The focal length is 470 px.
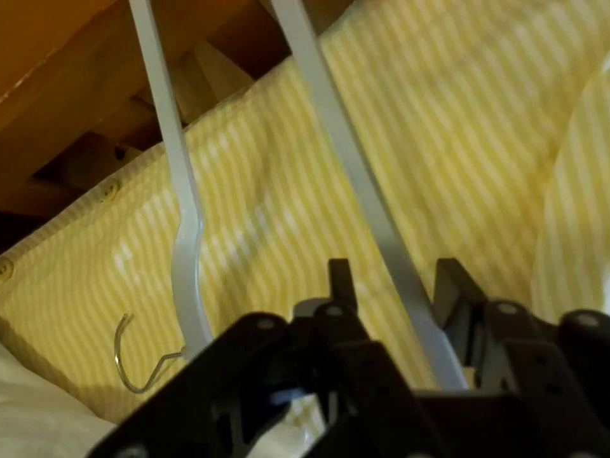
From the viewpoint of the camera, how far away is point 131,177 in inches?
12.79

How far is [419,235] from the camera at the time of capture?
0.228 m

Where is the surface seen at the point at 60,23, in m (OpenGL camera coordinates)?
(-0.107, 0.091, -0.207)

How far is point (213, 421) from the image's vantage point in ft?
0.293

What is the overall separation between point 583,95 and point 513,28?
1.84 inches

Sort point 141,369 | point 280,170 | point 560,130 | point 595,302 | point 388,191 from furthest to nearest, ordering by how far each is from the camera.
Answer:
point 141,369 → point 280,170 → point 388,191 → point 560,130 → point 595,302

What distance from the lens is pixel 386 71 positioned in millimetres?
248

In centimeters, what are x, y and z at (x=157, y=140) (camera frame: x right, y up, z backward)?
(-10.3, 6.2, -32.8)

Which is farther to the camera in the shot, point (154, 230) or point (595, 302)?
point (154, 230)

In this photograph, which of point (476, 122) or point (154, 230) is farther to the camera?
point (154, 230)

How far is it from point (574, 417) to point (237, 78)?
265mm

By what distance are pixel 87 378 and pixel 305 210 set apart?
186mm

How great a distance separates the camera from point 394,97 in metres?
0.242

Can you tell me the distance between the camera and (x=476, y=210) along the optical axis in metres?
0.217

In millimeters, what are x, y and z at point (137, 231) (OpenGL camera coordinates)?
(-107, -2, -301)

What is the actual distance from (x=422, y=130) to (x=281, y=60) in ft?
0.352

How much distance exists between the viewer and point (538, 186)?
20.8 cm

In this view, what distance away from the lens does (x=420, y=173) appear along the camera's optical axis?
0.755ft

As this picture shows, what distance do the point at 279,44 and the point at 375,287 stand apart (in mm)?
156

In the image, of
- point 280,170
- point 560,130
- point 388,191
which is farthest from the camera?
point 280,170

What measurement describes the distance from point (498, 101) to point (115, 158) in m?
0.252

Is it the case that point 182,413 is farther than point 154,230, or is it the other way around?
point 154,230

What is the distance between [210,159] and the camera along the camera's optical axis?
289 millimetres
